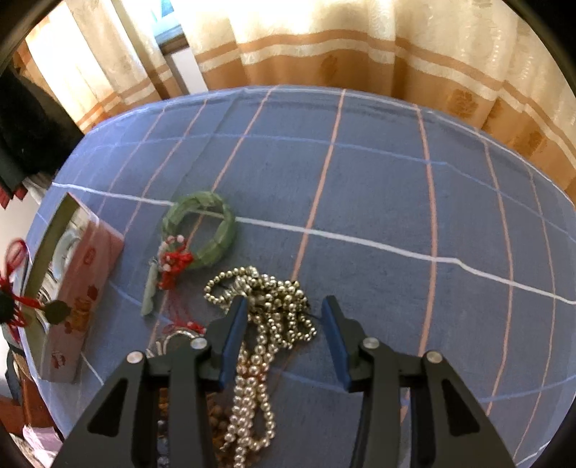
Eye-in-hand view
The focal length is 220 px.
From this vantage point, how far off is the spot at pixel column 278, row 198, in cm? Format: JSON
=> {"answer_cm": 16.5}
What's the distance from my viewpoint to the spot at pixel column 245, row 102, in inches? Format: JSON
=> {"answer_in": 9.0}
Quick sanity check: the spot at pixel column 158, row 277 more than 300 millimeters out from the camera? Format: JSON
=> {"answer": false}
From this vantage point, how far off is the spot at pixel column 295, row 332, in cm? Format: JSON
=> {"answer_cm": 12.0}
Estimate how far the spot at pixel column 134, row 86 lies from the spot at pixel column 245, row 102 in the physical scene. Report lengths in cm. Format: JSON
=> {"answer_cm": 65.4}
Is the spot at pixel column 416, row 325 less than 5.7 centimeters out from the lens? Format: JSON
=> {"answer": false}
